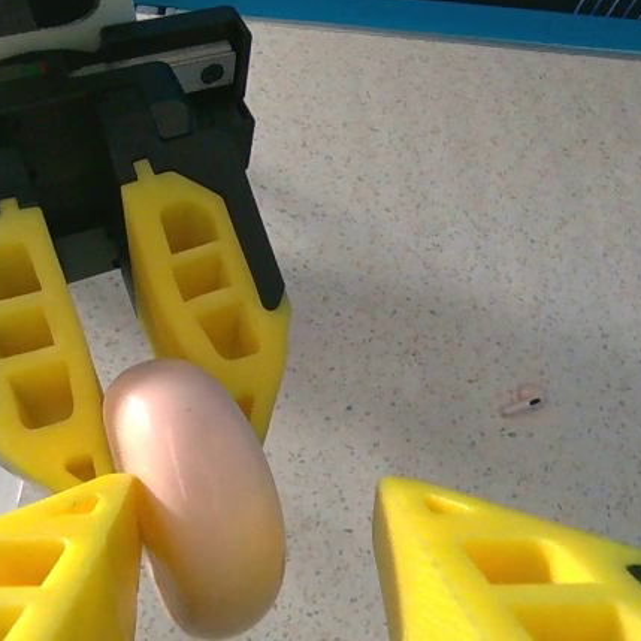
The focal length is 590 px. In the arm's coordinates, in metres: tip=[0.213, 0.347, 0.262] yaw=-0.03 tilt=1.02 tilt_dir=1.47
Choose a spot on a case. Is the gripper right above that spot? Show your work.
Case: pixel (199, 508)
Spot straight below the gripper: (261, 505)
Offset right in the image ≈ -0.010 m
Offset up in the image ≈ -0.002 m
Image right, in the arm's axes = (cos(yaw), sin(yaw)) = (cos(-0.03), sin(-0.03)) = (1.000, -0.030)
Image up, in the arm's axes = (-sin(yaw), cos(yaw)) = (0.030, 1.000)
Move = offset right × image right + offset up × image up = -0.010 × (1.000, -0.030) + (-0.002) × (0.030, 1.000) = (-0.010, -0.002) m
Goal = tip + move = (0.213, 0.347) + (-0.010, -0.002) = (0.203, 0.345) m
Distance to move = √((-0.010)² + (-0.002)²) = 0.010 m
Lined up (within 0.02 m)? 0.010 < 0.02, so yes
